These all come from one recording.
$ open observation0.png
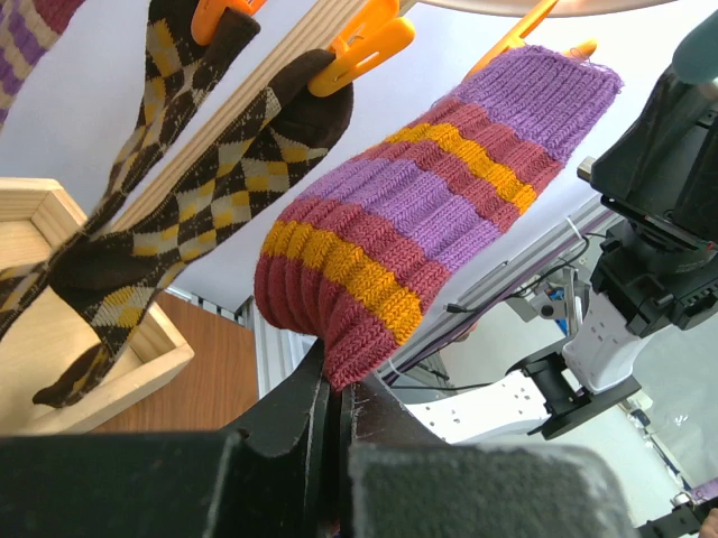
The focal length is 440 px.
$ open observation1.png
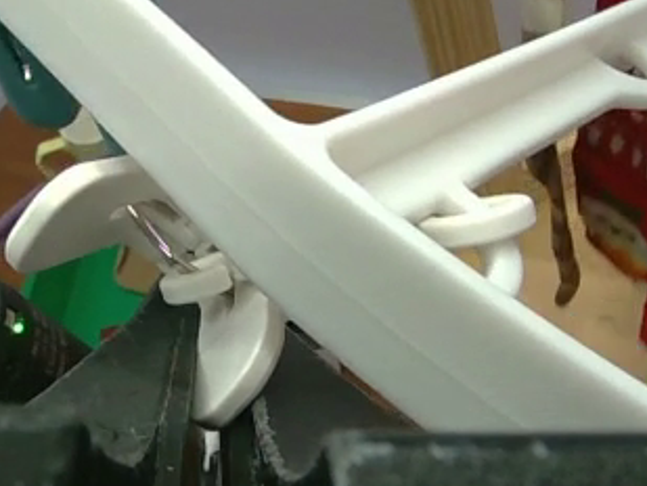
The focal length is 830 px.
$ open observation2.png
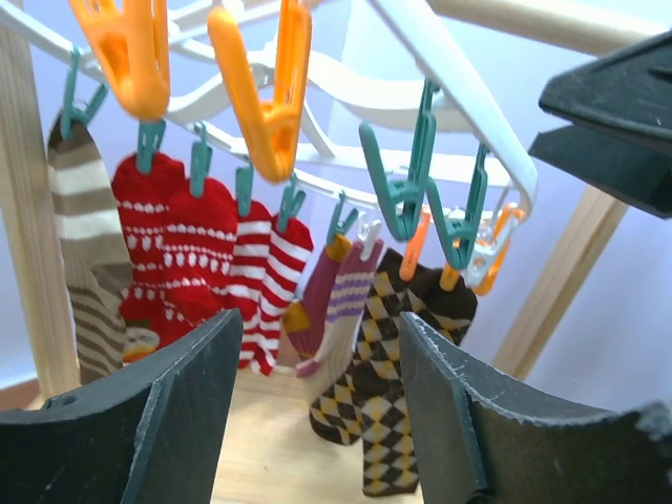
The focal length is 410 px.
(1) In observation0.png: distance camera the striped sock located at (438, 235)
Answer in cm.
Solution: 10.7
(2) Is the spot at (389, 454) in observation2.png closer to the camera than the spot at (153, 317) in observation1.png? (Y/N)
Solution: N.
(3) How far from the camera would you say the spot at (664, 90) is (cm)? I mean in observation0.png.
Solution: 16.7
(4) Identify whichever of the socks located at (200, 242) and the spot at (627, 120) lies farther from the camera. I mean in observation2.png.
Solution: socks located at (200, 242)
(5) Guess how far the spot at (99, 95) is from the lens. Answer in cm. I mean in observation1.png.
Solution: 10.6
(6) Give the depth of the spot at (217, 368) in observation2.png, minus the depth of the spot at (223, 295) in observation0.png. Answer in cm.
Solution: -52.0
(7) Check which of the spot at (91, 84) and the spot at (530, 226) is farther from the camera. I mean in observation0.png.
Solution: spot at (530, 226)
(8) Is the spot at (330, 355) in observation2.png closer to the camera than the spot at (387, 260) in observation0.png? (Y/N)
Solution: N.
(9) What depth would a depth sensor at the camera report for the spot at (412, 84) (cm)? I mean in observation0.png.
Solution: 50.7
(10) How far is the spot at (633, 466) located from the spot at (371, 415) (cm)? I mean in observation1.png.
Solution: 4.3
